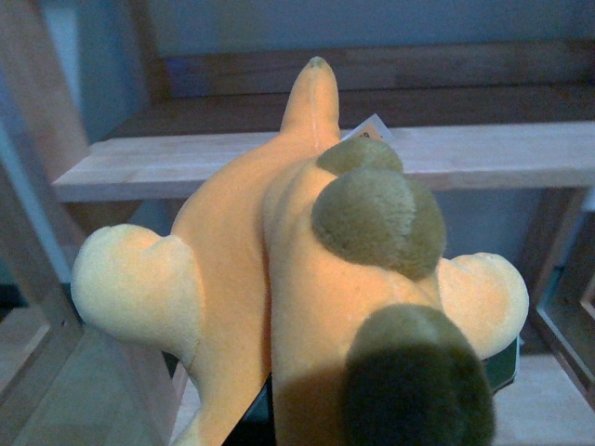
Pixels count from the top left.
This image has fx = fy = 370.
Query: checking depth order, point column 506, row 75 or point column 225, row 385 nearer the camera?
Result: Point column 225, row 385
Query: Point column 283, row 335 or point column 206, row 339, which one's closer?
Result: Point column 283, row 335
Query: Find the real distance, not the image one, between point column 283, row 335 and point column 225, row 385.
Result: 0.054 meters
Query: Give me the range from the camera to point column 311, row 332.
Result: 0.061 meters
Query: Tell me the distance from the viewpoint to point column 204, row 153.
Result: 0.339 meters
Query: I'd like the distance from the camera to point column 69, row 386.
Result: 0.680 meters
